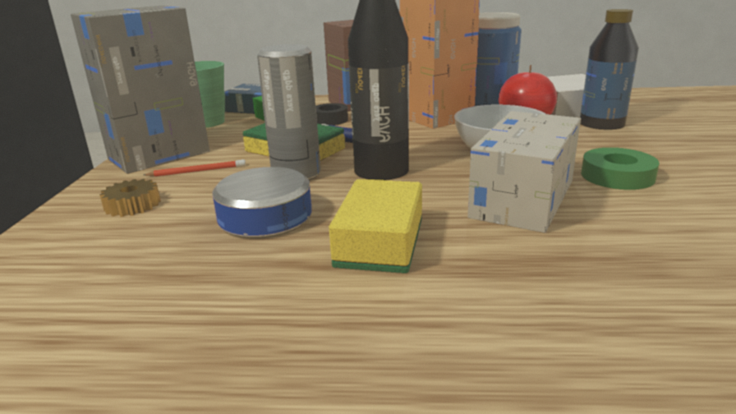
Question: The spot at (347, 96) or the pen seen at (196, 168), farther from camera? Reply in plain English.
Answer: Farther: the spot at (347, 96)

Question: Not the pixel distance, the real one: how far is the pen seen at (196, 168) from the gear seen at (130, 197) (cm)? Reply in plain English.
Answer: 10.8cm or so.

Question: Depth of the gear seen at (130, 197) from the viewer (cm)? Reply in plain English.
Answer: Around 50.0cm.

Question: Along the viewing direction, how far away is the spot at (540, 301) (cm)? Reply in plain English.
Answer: I'd estimate 36.2cm.

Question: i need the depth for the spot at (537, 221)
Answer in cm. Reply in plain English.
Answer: The camera is 44.5cm from the spot at (537, 221).

